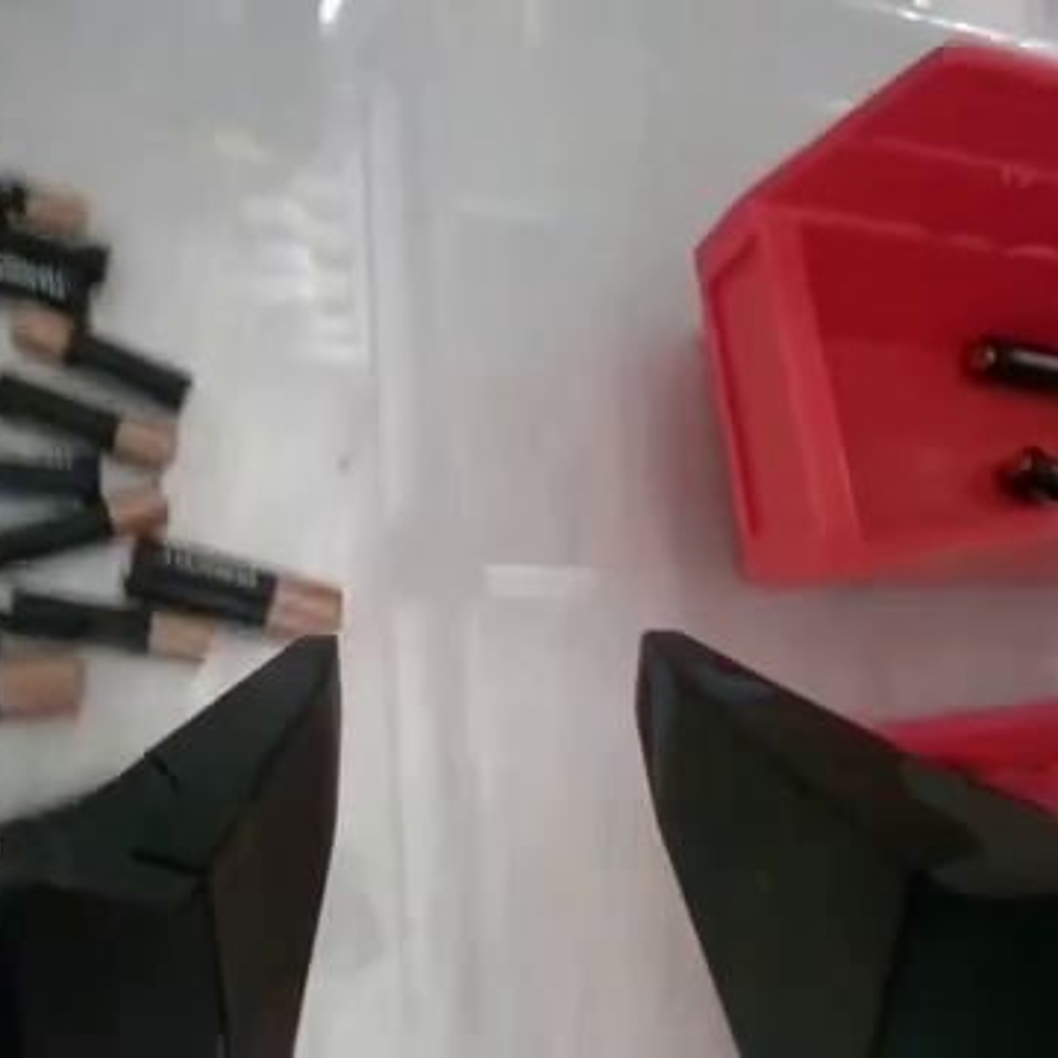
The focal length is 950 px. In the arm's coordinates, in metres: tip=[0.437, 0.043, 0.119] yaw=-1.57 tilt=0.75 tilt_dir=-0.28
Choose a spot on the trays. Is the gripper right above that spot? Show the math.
Trays: pixel (792, 412)
Where the gripper would land: (314, 780)
Offset right in the picture: about 0.104 m
Offset up in the picture: about 0.082 m
Picture right, in the arm's axes = (cos(yaw), sin(yaw)) = (cos(-1.57), sin(-1.57)) = (0.001, -1.000)
Picture up, in the arm's axes = (-sin(yaw), cos(yaw)) = (1.000, 0.001)
Move = offset right * picture right + offset up * picture up = 0.104 * (0.001, -1.000) + 0.082 * (1.000, 0.001) = (0.082, -0.104) m
New position = tip + move = (0.437, 0.043) + (0.082, -0.104) = (0.519, -0.061) m
Length of the move = sqrt(0.082^2 + (-0.104)^2) = 0.132 m
Lined up (within 0.02 m)? 0.132 >= 0.02, so no
